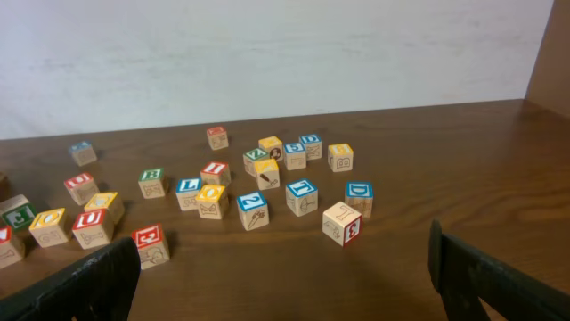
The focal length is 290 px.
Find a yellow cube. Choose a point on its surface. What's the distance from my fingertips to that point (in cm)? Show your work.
Where the fingertips would meet: pixel (281, 265), depth ≈ 9.5 cm
Yellow cube: pixel (49, 226), depth ≈ 32.2 cm
Ahead = object depth - fingertip depth = 32.2 - 9.5 = 22.7 cm
Right of the fingertips ≈ -26.2 cm
Down from the fingertips ≈ 4.0 cm
Straight-line distance = √(ahead² + right² + down²) = √(22.7² + (-26.2)² + 4.0²) = 34.9 cm
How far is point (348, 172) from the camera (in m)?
0.428
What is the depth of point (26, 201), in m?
0.364
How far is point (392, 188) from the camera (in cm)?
38.8
